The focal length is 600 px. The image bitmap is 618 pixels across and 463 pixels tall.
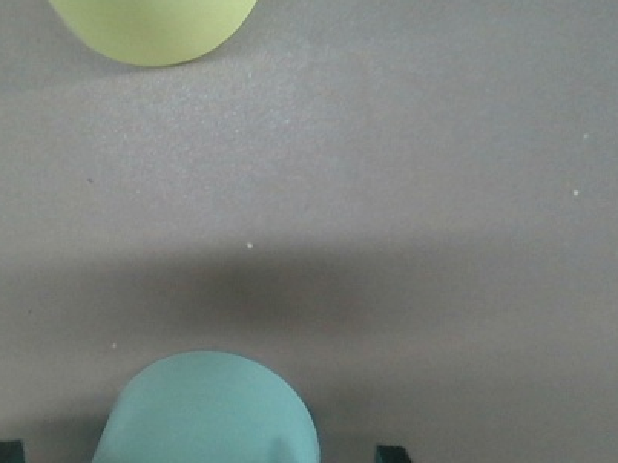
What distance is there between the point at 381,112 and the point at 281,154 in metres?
0.035

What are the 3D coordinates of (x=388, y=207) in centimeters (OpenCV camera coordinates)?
(2.6, -0.8, 20.2)

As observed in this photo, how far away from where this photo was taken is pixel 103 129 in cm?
19.4

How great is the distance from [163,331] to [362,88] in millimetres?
106

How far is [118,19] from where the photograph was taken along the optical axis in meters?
0.155

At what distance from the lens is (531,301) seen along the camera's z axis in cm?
20.8

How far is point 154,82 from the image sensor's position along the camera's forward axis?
0.637 ft

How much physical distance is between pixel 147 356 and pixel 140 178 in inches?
2.41

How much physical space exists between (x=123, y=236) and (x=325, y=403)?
0.090 meters

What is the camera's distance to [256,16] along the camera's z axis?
195 mm

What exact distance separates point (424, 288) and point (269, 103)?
0.266ft

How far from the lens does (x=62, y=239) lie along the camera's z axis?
0.195 meters

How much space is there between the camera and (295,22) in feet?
0.644

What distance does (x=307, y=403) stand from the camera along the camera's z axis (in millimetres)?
205

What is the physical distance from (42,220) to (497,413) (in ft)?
0.557

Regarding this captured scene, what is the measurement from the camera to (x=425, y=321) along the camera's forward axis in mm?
206

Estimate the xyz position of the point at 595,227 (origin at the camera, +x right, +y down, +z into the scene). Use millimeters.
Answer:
(95, -1, 208)

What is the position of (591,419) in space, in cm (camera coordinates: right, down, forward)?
(9.6, 6.5, 21.2)
